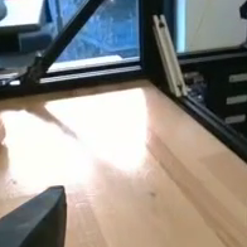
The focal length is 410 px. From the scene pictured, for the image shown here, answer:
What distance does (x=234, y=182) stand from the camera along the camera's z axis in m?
0.440

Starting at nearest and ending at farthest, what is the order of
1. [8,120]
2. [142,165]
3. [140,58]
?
[142,165] → [8,120] → [140,58]

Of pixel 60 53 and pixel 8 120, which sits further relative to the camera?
pixel 60 53

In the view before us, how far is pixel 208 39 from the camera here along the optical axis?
3250 millimetres

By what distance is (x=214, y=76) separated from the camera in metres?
0.802

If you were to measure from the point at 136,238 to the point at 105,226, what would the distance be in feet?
0.111

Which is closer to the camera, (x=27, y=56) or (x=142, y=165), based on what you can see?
(x=142, y=165)

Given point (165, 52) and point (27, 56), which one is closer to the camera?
point (165, 52)

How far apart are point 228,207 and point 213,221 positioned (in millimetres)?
28

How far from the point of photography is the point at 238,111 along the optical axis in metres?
0.838

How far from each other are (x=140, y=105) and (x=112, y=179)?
0.735 feet

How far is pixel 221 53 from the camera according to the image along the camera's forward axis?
82.0 cm

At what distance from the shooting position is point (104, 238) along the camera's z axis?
0.363m

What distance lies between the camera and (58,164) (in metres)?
0.489

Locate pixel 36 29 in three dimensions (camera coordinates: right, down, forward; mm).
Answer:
(-207, -221, 969)

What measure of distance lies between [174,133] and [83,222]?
21.8 centimetres

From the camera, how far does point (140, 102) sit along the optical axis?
66.5cm

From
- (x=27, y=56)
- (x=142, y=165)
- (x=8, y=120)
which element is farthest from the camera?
(x=27, y=56)

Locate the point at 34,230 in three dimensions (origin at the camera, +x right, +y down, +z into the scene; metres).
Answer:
(-0.017, 0.020, 0.077)

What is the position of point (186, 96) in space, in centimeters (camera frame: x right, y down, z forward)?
(10.1, -4.3, 66.5)

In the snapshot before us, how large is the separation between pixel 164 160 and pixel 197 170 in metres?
0.043

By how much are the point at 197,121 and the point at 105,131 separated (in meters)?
0.137

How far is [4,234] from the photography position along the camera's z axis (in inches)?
2.91
